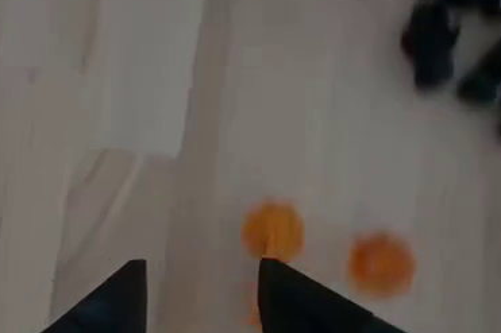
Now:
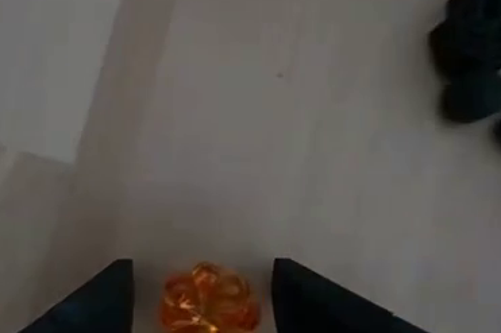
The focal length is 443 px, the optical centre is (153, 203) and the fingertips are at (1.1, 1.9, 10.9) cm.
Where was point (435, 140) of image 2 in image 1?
[413, 106]
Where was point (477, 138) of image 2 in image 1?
[444, 100]
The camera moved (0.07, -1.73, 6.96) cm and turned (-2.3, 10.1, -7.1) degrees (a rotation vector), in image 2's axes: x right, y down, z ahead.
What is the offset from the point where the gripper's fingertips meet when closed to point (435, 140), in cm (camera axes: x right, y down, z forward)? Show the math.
Match in image 1: (413, 106)
Lens distortion: small
Corrected for the turn = (413, 106) rotated by (2.3, -10.1, 7.1) degrees = (329, 122)
Disparity in x = 329 − 435 = -106 px
Pixels from centre = 329 − 153 = 176 px
Depth = (focal length × move right − pixels from centre × move ahead) / disparity = (443 × 0.07 − 176 × 6.96) / (-106) = (31.01 − 1224.96) / (-106) = -1193.95 / (-106) = 11.3 cm
Right of the camera = (x − centre x) × depth / focal length = (435 − 153) × 11.3 / 443 = 7.2 cm
Down from the camera = (y − centre y) × depth / focal length = (140 − 203) × 11.3 / 443 = -1.6 cm
Offset = (right, down, depth) − fingertips = (7.2, -1.6, 11.3) − (1.1, 1.9, 10.9) = (6.1, -3.5, 0.4) cm
Between the fingers? no
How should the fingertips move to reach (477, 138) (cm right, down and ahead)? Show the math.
Match in image 1: (444, 100)
Lens distortion: small
Corrected for the turn = (444, 100) rotated by (2.3, -10.1, 7.1) degrees = (355, 121)
Disparity in x = 355 − 477 = -122 px
Pixels from centre = 355 − 153 = 202 px
Depth = (focal length × move right − pixels from centre × move ahead) / disparity = (443 × 0.07 − 202 × 6.96) / (-122) = (31.01 − 1405.92) / (-122) = -1374.91 / (-122) = 11.3 cm
Right of the camera = (x − centre x) × depth / focal length = (477 − 153) × 11.3 / 443 = 8.3 cm
Down from the camera = (y − centre y) × depth / focal length = (138 − 203) × 11.3 / 443 = -1.7 cm
Offset = (right, down, depth) − fingertips = (8.3, -1.7, 11.3) − (1.1, 1.9, 10.9) = (7.2, -3.6, 0.4) cm
Between the fingers? no
